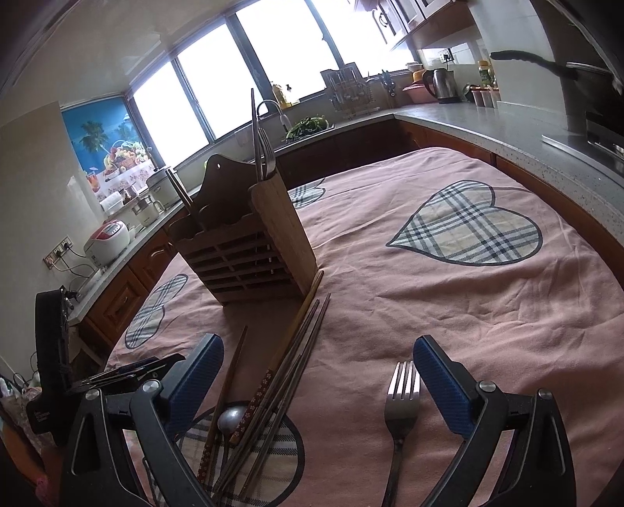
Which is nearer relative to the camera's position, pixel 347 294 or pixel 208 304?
pixel 347 294

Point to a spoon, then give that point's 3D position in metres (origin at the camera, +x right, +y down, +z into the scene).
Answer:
(230, 419), at (-0.077, 0.136, 0.173)

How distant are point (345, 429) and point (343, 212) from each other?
0.341 meters

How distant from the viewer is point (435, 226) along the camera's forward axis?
278mm

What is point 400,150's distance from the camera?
3.850 feet

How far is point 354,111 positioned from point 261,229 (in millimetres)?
1589

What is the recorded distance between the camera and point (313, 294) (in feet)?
0.893

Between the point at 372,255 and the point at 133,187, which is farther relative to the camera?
the point at 133,187

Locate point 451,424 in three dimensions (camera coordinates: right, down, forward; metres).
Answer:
(0.051, 0.060, 0.066)

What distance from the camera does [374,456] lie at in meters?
0.120

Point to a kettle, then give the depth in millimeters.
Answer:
(445,84), 896 millimeters

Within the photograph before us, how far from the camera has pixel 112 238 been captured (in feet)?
3.176

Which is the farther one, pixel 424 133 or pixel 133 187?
pixel 133 187

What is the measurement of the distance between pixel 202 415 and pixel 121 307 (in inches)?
41.37

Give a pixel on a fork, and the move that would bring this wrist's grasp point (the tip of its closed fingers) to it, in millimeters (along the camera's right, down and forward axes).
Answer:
(401,394), offset (57, 50, 11)

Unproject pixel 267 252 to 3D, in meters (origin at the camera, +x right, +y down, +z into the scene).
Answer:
(-0.050, -0.015, 0.239)

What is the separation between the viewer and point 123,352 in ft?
1.052

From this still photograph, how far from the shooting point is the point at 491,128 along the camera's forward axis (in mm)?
386

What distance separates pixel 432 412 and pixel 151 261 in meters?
1.390

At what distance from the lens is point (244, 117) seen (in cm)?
177.0

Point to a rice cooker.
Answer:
[109, 242]
